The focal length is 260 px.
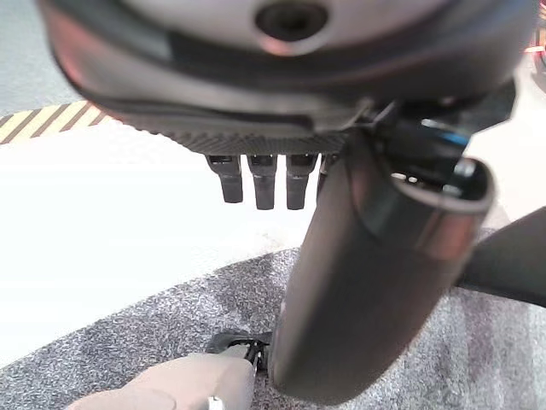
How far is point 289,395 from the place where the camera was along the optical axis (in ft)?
0.316

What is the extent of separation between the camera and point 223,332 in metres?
0.459

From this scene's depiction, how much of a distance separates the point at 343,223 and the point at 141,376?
0.257 metres

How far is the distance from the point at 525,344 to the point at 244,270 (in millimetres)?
625

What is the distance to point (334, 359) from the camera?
0.263ft

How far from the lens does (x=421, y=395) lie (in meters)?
0.484

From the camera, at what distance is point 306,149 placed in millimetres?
82

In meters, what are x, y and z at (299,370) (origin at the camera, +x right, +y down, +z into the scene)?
(0.005, 0.053, 0.088)

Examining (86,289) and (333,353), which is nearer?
(333,353)

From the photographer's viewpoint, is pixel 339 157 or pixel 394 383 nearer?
pixel 339 157

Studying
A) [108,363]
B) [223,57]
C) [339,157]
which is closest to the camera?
[223,57]

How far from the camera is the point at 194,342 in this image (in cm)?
45.1

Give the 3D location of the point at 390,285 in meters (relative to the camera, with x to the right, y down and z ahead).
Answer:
(0.026, 0.017, 0.062)

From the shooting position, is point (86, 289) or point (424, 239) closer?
point (424, 239)

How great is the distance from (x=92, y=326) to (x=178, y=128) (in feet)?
1.720

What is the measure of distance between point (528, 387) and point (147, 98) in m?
0.798

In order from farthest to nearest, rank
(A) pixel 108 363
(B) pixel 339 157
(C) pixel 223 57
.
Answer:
(A) pixel 108 363
(B) pixel 339 157
(C) pixel 223 57

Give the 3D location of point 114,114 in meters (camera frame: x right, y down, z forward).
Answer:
(-0.041, -0.024, 0.062)

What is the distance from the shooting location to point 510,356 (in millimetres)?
529

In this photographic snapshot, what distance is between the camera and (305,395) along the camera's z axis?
0.093 meters

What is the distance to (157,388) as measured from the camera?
183mm

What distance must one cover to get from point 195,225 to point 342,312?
18.84 inches

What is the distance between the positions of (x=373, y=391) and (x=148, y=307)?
440 millimetres
